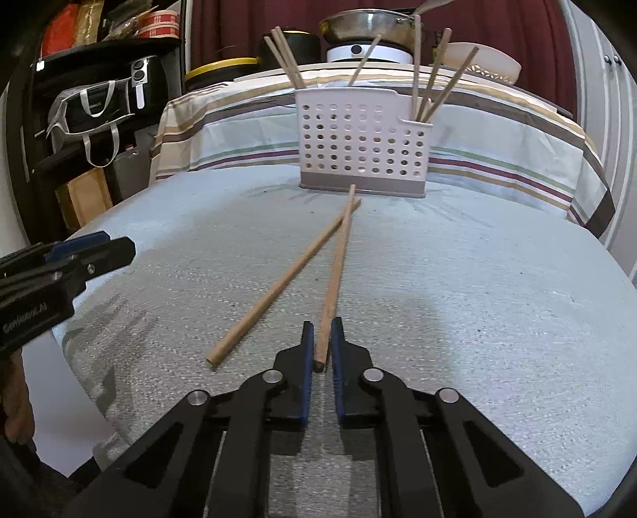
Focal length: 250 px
what depth is the point at (x=344, y=259) at
Report lengths in cm.
19.6 cm
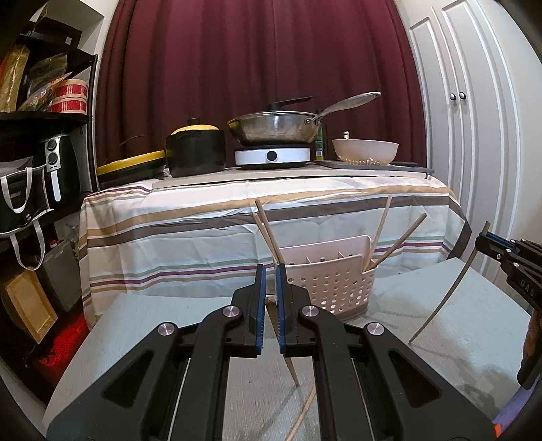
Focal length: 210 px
what depth is the point at (x=175, y=298) at
Report lengths in cm.
43.6 cm
